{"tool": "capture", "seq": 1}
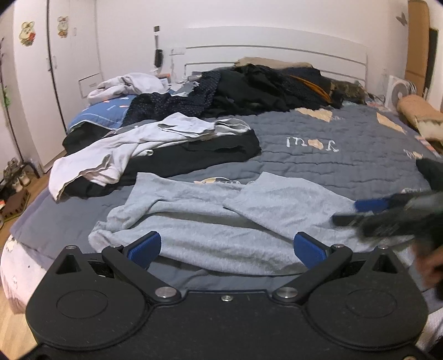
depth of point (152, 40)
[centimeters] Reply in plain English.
166.7 cm.

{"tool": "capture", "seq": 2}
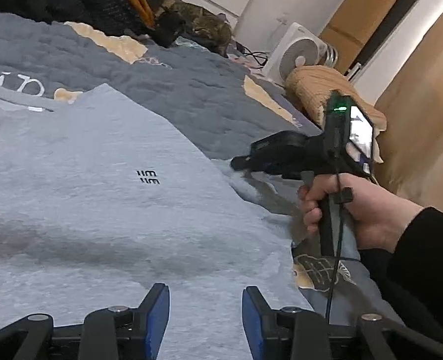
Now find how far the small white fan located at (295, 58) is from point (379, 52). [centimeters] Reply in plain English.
Best guess: 49.3 cm.

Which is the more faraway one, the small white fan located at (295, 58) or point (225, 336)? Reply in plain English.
That would be the small white fan located at (295, 58).

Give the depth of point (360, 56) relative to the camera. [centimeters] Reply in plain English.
I'd say 188.5 cm.

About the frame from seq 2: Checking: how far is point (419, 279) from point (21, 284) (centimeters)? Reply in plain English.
Roughly 34.0 cm in a straight line.

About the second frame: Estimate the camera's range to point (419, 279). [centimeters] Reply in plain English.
Roughly 31.5 cm.

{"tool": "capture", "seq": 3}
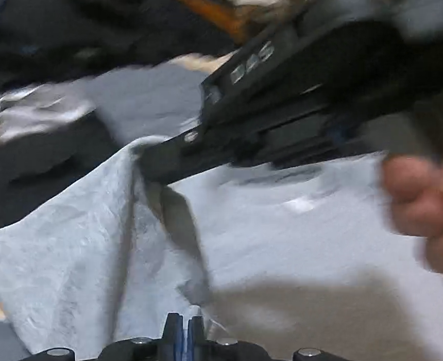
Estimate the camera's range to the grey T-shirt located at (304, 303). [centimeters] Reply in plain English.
Close to 27.8 cm.

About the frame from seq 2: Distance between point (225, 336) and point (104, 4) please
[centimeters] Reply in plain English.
Around 79.2 cm.

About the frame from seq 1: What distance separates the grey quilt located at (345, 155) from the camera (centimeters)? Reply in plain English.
Around 59.8 cm.

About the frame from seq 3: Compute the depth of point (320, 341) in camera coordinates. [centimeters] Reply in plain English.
Roughly 24.7 cm from the viewpoint.

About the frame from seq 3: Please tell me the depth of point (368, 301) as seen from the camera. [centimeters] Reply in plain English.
I'd say 28.8 cm.

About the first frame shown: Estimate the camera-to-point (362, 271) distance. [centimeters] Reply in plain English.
Its depth is about 6.4 cm.

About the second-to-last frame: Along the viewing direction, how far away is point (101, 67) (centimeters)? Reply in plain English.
It's about 60.1 cm away.

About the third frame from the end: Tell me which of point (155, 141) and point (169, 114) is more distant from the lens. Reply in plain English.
Probably point (169, 114).

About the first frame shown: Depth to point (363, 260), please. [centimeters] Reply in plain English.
It's 7.6 cm away.

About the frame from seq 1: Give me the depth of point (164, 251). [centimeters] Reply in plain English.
The camera is 29.9 cm from point (164, 251).

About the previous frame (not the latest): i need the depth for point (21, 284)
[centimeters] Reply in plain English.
Depth: 20.1 cm.

